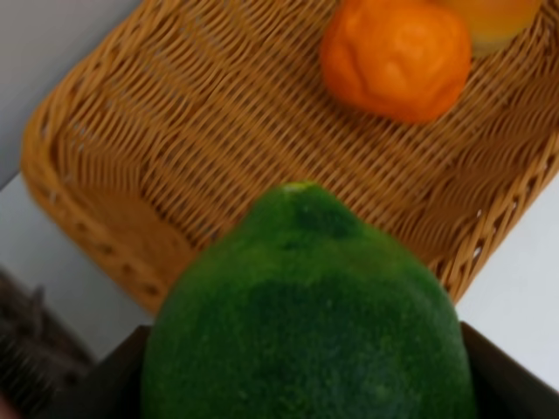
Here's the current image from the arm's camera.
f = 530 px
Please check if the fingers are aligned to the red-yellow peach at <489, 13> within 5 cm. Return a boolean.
false
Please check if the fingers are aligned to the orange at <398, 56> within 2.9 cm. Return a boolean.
false
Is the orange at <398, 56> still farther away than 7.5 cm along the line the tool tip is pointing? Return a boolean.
true
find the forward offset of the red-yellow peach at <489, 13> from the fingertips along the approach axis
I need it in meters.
Close to 0.161 m.
